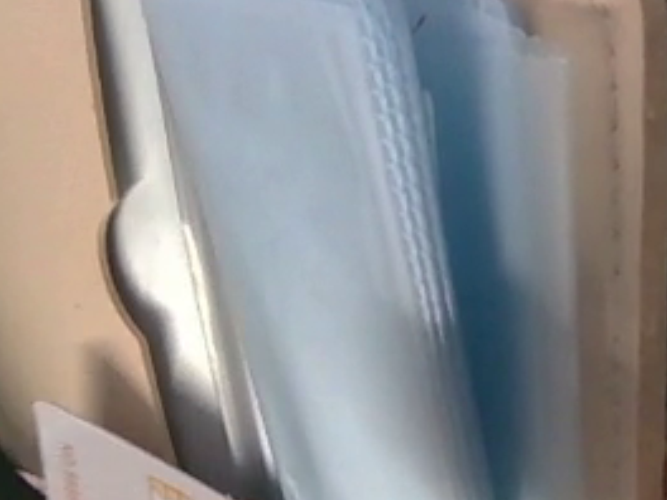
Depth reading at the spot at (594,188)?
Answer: 8 cm
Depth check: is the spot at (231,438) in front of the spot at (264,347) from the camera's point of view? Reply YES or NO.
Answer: NO
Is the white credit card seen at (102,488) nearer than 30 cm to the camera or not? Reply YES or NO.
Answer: YES
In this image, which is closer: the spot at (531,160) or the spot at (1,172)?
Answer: the spot at (531,160)
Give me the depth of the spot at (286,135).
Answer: 11 cm
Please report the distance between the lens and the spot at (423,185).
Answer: 9 cm
